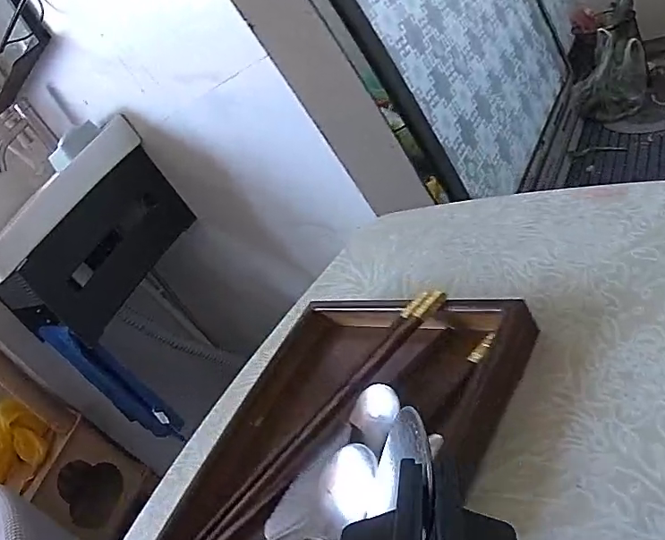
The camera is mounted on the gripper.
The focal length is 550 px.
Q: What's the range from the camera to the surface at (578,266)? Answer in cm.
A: 31.5 cm
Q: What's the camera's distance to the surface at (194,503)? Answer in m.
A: 0.322 m
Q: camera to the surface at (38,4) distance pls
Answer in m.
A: 0.795 m
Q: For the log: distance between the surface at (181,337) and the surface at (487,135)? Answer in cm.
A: 82.1 cm
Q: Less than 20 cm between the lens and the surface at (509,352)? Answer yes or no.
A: No
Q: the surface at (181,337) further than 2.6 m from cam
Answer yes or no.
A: No
